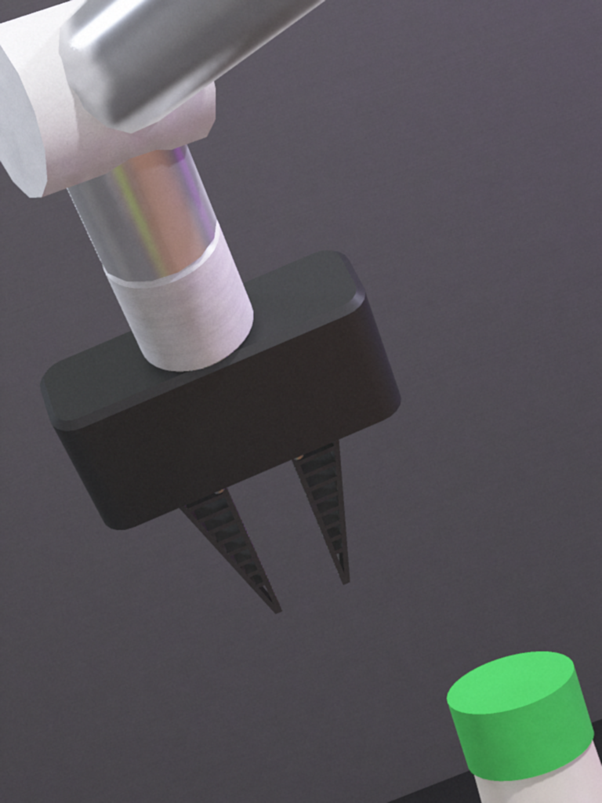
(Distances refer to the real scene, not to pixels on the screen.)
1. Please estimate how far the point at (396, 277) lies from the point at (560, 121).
~0.31 m
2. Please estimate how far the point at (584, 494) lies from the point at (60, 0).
~1.01 m
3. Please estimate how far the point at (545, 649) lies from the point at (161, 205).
~2.20 m
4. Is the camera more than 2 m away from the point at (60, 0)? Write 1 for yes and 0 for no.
1
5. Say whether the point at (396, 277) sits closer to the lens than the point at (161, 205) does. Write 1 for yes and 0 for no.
0
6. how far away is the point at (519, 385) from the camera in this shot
~2.70 m
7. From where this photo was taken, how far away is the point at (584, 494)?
~2.75 m
